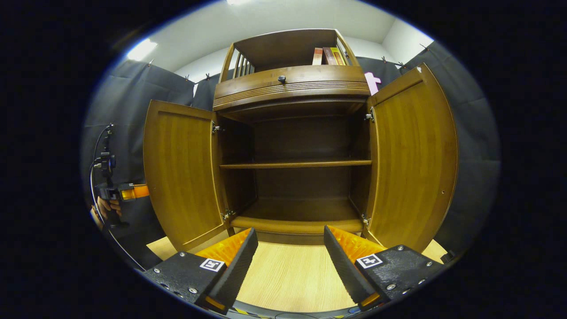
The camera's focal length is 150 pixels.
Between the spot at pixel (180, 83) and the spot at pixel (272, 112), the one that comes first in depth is the spot at pixel (272, 112).
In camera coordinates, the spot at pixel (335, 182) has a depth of 80.8 centimetres.
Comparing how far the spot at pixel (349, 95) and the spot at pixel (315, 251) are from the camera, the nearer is the spot at pixel (349, 95).
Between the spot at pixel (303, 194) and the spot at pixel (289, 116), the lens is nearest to the spot at pixel (289, 116).
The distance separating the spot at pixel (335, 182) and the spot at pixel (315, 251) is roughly 47.5 centimetres.
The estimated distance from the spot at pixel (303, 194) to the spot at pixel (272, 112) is 57.9 centimetres.
